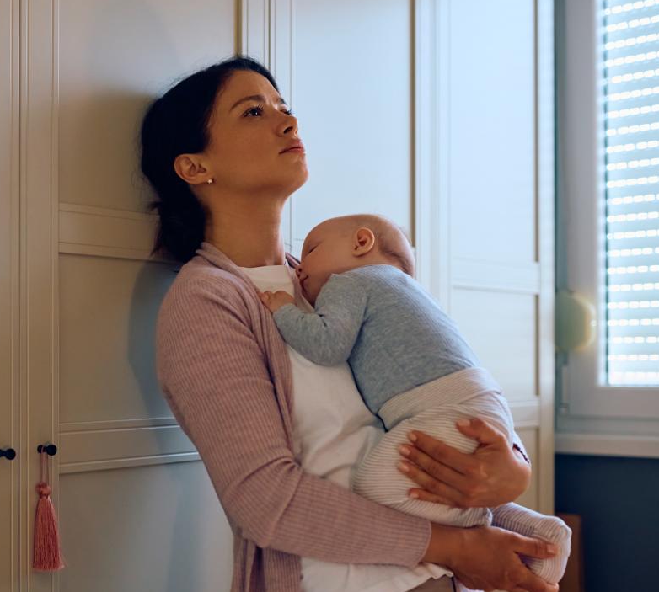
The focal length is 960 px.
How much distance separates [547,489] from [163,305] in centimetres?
167

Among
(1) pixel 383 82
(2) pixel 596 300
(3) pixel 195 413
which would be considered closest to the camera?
(3) pixel 195 413

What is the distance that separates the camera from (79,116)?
5.04 feet

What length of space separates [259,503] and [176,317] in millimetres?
294

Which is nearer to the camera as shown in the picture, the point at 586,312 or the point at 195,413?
the point at 195,413

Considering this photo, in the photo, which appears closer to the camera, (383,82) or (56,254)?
(56,254)

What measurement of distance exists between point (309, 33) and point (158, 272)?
667mm

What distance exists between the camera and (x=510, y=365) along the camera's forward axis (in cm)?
264

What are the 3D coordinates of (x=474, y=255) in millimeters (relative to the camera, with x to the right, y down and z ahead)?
(382, -106, 2536)

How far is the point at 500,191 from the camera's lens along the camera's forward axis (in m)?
2.66

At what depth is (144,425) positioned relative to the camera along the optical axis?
1613mm

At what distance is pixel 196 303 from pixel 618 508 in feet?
6.01

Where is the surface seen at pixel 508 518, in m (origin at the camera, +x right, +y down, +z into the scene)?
(0.28, 0.34, 1.50)

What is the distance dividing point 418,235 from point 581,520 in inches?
42.5

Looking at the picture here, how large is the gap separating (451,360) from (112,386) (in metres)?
0.56

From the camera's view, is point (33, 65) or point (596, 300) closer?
point (33, 65)

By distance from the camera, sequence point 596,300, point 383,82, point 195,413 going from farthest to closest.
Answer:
point 596,300 → point 383,82 → point 195,413

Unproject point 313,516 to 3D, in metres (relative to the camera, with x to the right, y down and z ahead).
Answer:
(-0.02, 0.30, 1.30)

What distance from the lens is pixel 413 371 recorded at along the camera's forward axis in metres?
1.41

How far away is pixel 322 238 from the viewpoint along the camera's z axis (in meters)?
1.57

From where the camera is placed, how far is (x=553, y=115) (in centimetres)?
295

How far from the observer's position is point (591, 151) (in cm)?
291

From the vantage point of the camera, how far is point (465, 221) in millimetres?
2502
